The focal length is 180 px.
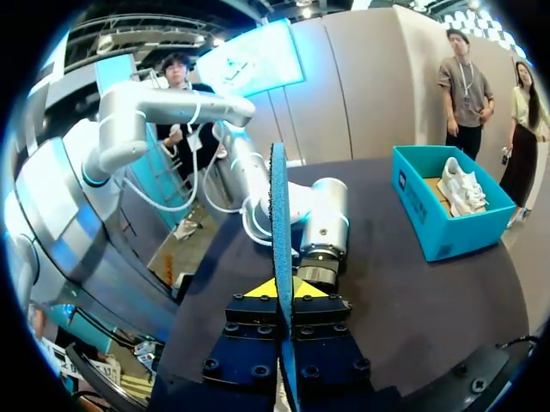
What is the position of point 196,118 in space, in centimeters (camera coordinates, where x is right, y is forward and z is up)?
(-24.6, 39.9, 25.3)

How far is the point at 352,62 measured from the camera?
3.661 feet

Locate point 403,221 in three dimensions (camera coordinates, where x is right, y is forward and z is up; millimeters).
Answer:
(335, 444, -28)

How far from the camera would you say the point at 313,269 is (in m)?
0.272

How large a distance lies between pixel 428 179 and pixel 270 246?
63.4cm

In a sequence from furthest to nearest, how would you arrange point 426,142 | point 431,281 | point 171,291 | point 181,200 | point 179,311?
1. point 181,200
2. point 426,142
3. point 171,291
4. point 179,311
5. point 431,281

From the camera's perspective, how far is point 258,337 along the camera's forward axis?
6.4cm

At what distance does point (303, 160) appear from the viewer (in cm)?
208.3

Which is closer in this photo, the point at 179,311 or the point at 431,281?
the point at 431,281

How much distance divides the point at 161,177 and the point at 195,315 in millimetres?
2190

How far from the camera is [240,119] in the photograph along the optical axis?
0.526 m

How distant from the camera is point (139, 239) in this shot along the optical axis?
1637 millimetres

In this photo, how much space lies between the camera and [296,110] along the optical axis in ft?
5.582

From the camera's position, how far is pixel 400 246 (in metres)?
0.386

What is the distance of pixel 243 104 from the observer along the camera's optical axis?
1.664 feet

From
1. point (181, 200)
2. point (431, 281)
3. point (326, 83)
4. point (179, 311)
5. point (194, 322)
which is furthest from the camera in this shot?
point (181, 200)

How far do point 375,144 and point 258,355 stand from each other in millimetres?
1900

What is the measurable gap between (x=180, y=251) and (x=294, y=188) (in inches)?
76.42

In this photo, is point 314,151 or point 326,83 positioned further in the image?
point 314,151

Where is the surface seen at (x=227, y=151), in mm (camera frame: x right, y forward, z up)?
(-191, 535, 192)

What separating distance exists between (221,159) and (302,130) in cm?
106.9

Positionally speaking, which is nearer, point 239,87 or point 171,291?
point 171,291

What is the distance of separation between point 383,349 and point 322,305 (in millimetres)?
299
